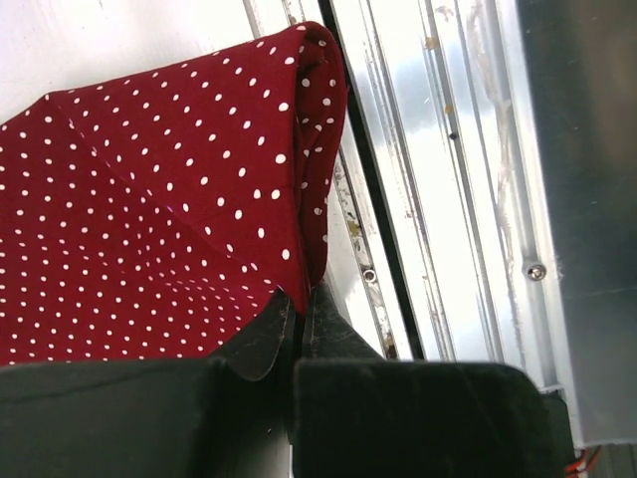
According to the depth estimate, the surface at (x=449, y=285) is 24.0cm from the camera.
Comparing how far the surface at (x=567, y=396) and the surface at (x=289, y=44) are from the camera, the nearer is the surface at (x=289, y=44).
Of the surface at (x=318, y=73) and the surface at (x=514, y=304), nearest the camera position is the surface at (x=318, y=73).
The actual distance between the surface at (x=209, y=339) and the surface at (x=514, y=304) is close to 18.6cm.
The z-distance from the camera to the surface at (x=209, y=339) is 22.5cm.
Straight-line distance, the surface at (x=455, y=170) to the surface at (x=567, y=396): 17.0cm.
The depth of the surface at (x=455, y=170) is 22.1cm.
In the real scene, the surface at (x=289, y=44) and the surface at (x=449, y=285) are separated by 16.3cm, point to point.
